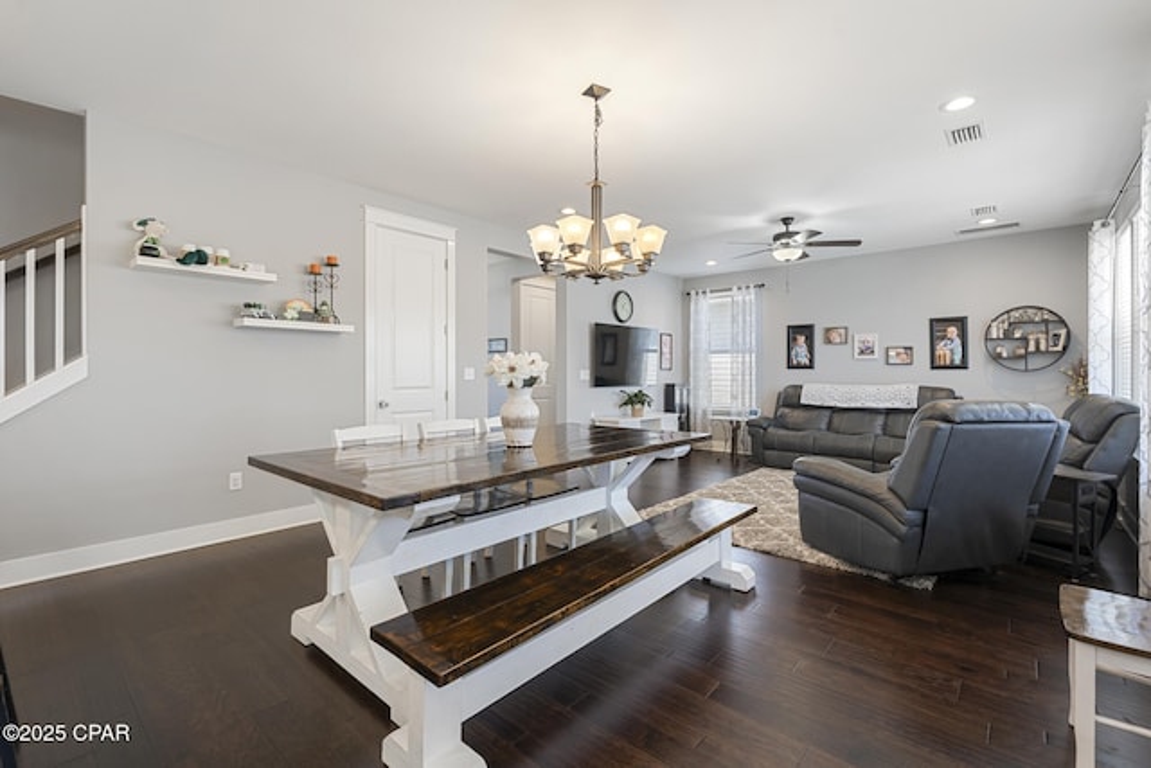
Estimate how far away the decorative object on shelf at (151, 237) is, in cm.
319.9
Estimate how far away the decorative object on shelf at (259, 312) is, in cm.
364.5
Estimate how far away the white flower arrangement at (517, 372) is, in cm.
264.3
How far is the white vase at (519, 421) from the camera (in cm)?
268.0
